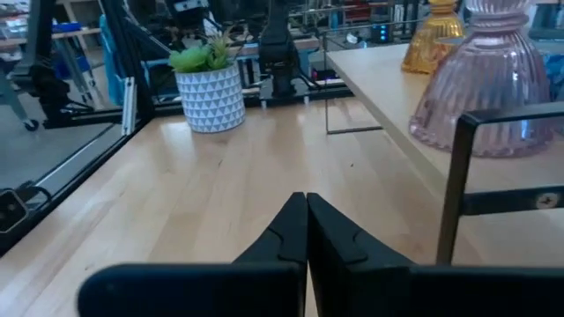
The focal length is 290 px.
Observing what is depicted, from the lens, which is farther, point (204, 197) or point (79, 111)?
point (79, 111)

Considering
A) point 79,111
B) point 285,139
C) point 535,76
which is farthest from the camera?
point 79,111

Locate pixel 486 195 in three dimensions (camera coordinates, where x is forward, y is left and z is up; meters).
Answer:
(0.123, -0.088, -0.016)

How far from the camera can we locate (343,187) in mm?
383

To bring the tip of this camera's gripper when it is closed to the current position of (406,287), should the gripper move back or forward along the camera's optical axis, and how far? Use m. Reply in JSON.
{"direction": "back", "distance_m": 0.071}

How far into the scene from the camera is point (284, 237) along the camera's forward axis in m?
0.070

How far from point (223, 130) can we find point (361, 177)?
324mm

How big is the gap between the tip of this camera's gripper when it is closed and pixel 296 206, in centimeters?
1.8

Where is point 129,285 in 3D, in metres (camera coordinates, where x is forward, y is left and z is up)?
(0.034, 0.018, -0.015)

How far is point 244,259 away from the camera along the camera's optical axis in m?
0.061

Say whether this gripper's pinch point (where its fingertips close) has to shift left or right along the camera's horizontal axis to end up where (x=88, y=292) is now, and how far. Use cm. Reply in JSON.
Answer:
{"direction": "left", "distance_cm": 3.4}

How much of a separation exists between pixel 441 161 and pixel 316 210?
0.321 ft

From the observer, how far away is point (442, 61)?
0.179 meters

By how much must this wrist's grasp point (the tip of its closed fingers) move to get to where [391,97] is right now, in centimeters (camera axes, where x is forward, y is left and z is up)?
(14.1, -8.5, 7.2)

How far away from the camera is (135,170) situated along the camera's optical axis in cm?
49.1

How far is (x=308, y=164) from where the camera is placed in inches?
17.59

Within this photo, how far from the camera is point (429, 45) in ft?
0.977

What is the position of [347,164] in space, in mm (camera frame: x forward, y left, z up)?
(434, -99, -9)

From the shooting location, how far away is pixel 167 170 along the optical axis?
478mm

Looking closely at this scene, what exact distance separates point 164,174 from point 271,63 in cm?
37.0

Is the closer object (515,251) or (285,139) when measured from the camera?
(515,251)

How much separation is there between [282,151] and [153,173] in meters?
0.215

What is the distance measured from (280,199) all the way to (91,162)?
388 millimetres

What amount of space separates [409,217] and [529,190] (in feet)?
0.682

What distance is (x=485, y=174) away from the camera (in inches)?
5.24

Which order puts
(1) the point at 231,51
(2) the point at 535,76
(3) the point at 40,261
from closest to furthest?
(2) the point at 535,76
(3) the point at 40,261
(1) the point at 231,51

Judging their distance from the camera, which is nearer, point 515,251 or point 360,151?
point 515,251
